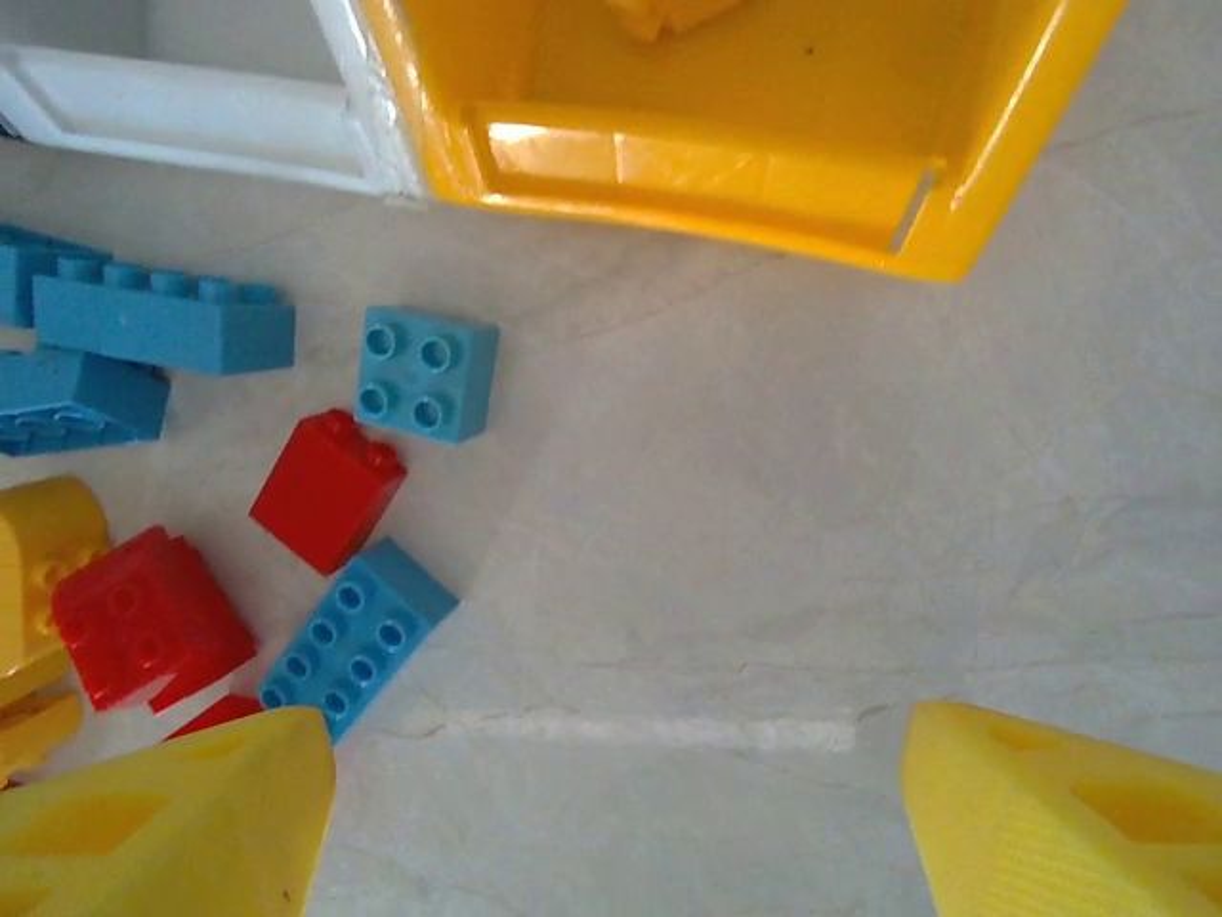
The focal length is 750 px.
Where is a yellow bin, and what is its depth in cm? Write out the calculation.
Pixel: (707, 170)
Opposite edges: (401, 141), (1045, 141)
Span in the image = 1045 - 401 = 644 px
Physical span: about 12.3 cm
Distance = focal length * physical span / span in the image = 750 * 12.3 / 644 = 14.3 cm
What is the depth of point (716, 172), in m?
0.15
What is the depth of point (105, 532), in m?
0.26
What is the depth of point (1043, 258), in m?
0.17
